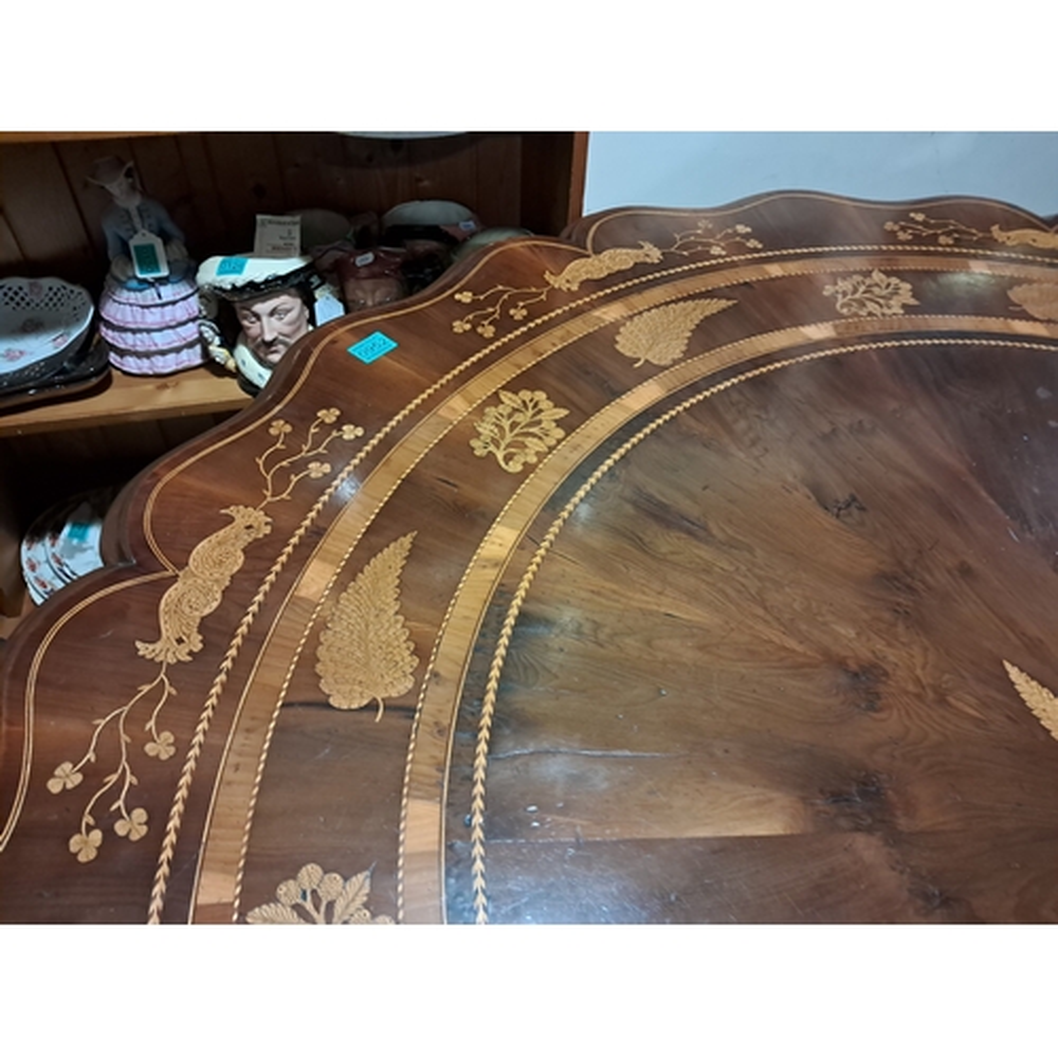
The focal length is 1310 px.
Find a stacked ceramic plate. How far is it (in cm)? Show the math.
Location: (64, 542)
Edge pixels: (30, 595), (104, 489)
Apparent span = sqrt((104 - 30)**2 + (595 - 489)**2) = 129 px
Actual span ~ 12.6 cm
Distance = focal length * actual span / apparent span = 1310 * 12.6 / 129 = 128.0 cm
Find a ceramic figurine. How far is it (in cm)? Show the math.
Location: (144, 280)
Edge pixels: (121, 159), (163, 373)
Apparent span = sqrt((163 - 121)**2 + (373 - 159)**2) = 218 px
Actual span ~ 19.0 cm
Distance = focal length * actual span / apparent span = 1310 * 19.0 / 218 = 114.2 cm
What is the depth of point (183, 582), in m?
0.794
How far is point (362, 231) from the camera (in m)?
1.215
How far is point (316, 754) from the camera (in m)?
0.747
